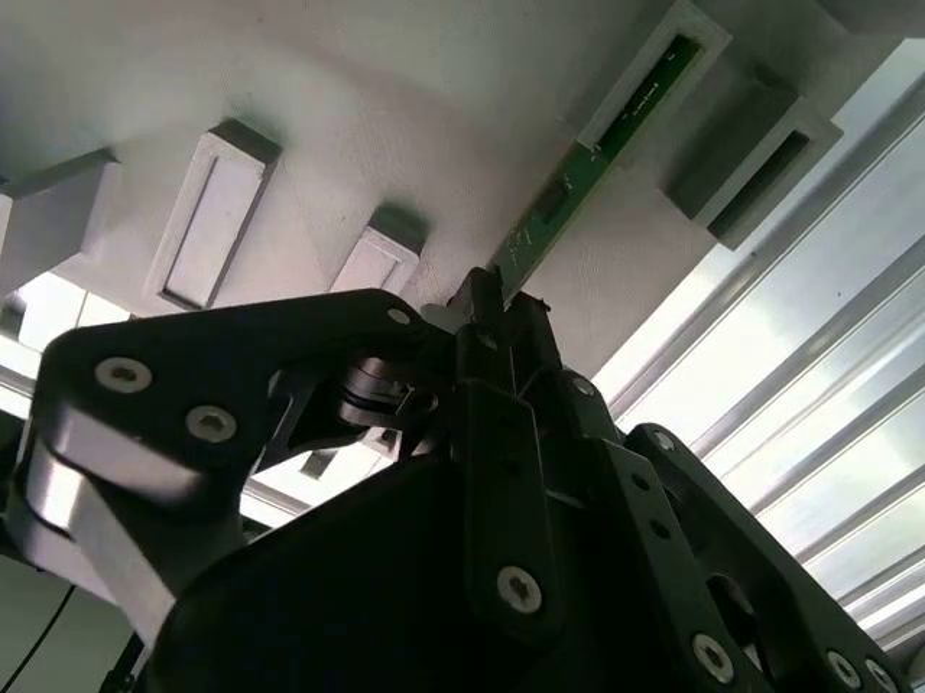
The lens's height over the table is 16.1 cm.
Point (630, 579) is 11.4 cm above the table.
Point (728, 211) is 1.8 cm above the table.
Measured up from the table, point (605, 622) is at 11.8 cm.
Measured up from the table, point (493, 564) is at 11.9 cm.
